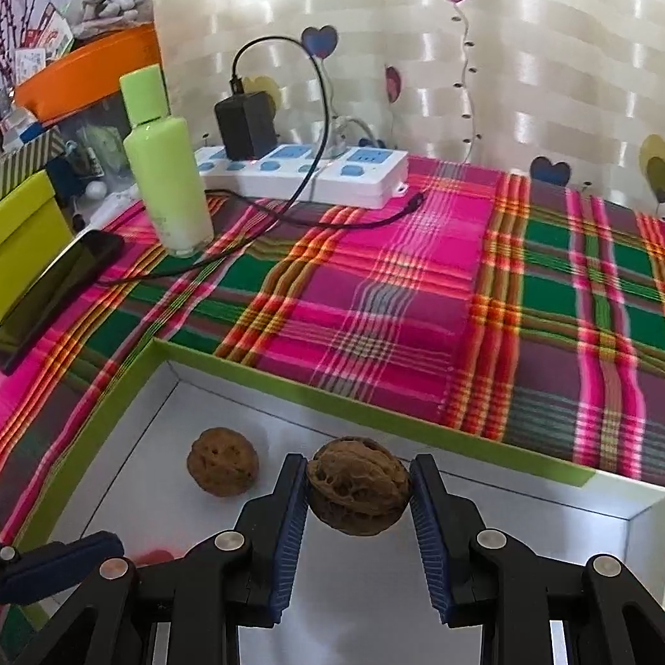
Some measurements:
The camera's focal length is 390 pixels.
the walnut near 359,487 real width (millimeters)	30
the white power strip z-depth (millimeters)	280
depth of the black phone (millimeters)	275
